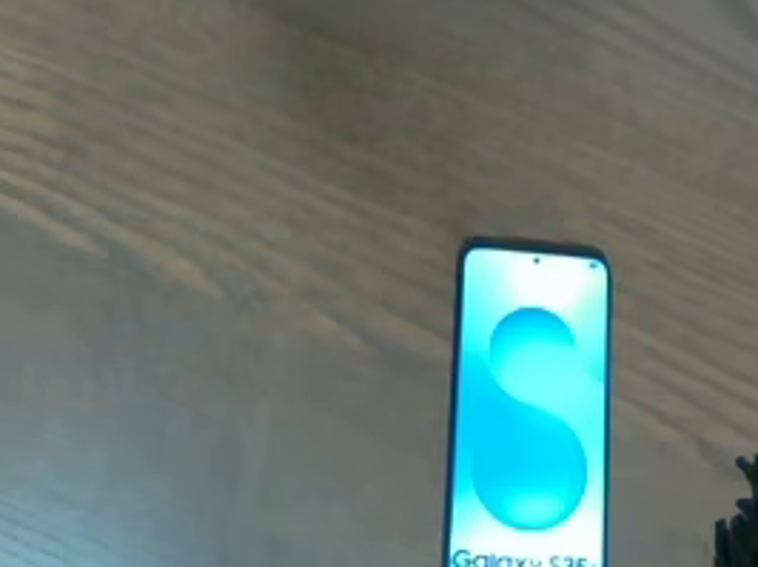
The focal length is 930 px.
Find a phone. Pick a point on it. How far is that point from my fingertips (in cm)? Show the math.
Where the fingertips would meet: at (288, 508), depth ≈ 9.5 cm
Phone: at (534, 289), depth ≈ 44.7 cm
Forward = object depth - fingertip depth = 44.7 - 9.5 = 35.2 cm
Right of the fingertips ≈ 11.5 cm
Down from the fingertips ≈ 1.9 cm
Distance = √(forward² + right² + down²) = √(35.2² + 11.5² + 1.9²) = 37.1 cm
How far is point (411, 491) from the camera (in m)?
0.428
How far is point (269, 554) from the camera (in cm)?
41.6
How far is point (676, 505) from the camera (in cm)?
44.0
